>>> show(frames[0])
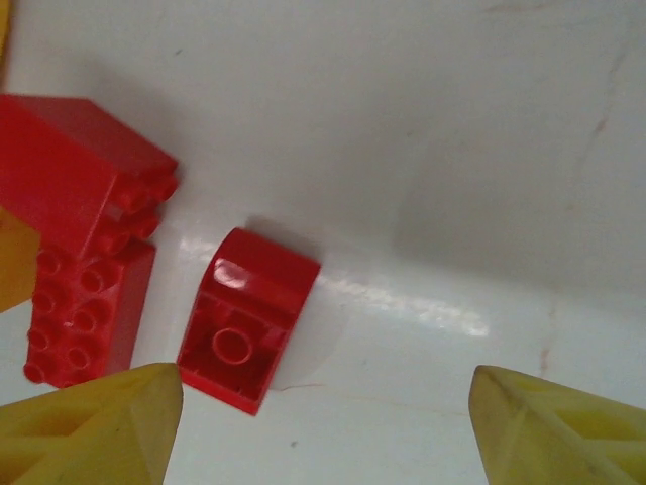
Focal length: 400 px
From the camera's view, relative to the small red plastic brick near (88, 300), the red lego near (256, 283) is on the right.
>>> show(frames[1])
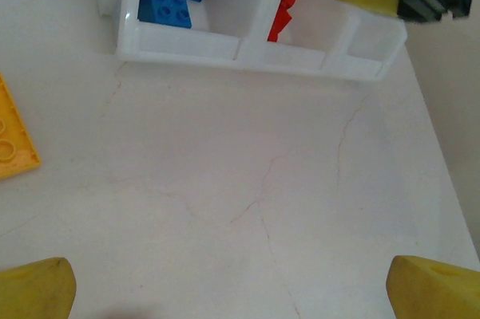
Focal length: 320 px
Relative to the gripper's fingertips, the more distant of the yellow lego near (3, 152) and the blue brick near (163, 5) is the blue brick.
